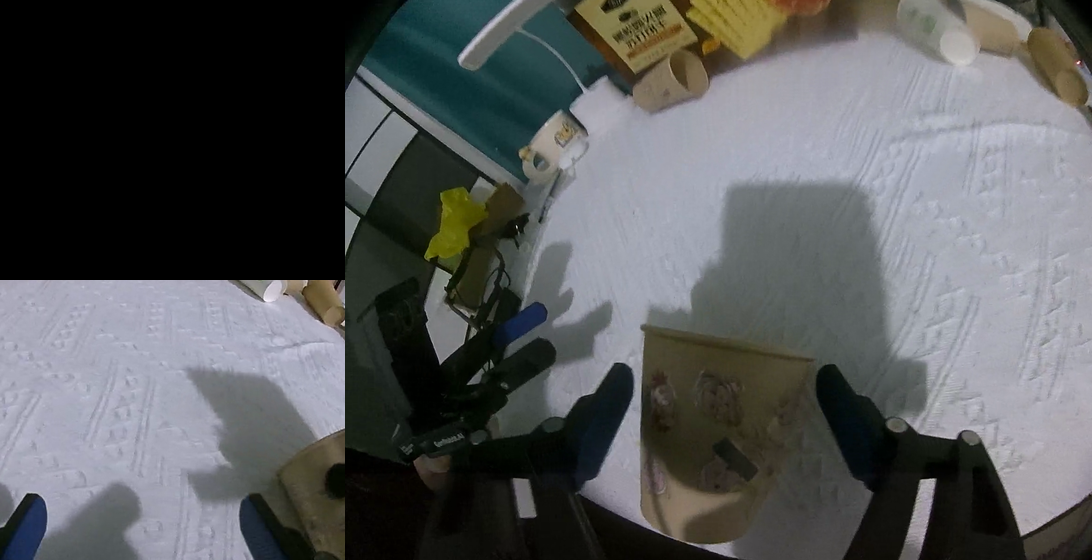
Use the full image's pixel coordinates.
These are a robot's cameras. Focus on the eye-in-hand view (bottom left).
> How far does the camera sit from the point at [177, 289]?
Approx. 0.378 meters
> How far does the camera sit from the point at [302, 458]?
Approx. 0.183 meters
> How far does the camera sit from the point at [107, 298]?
Approx. 0.307 meters
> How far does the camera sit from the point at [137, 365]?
Approx. 0.250 meters
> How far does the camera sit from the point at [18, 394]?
Approx. 0.187 meters
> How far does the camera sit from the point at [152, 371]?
Approx. 0.251 meters
